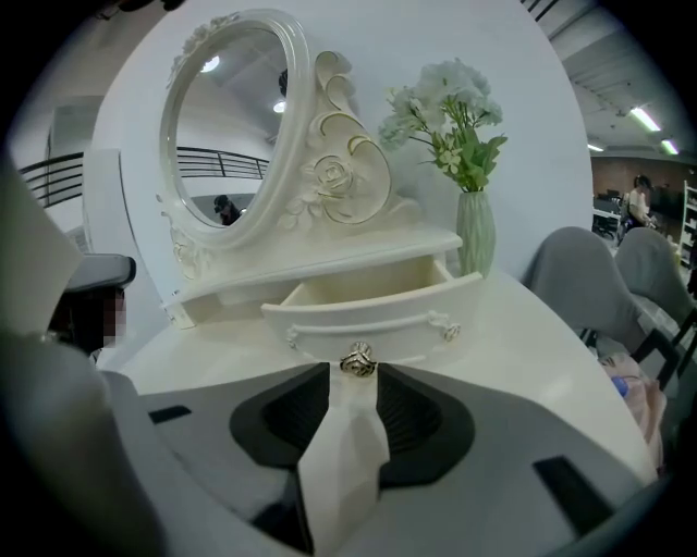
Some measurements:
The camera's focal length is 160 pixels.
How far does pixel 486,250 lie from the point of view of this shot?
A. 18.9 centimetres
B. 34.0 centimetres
A
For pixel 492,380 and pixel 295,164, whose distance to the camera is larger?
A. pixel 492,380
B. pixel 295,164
B
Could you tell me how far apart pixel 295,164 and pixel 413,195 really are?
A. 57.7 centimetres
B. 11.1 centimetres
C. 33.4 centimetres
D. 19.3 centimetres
D
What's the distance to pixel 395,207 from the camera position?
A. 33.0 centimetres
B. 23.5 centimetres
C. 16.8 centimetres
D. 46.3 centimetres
B
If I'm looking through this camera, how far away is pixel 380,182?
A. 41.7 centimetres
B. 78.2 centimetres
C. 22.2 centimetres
C
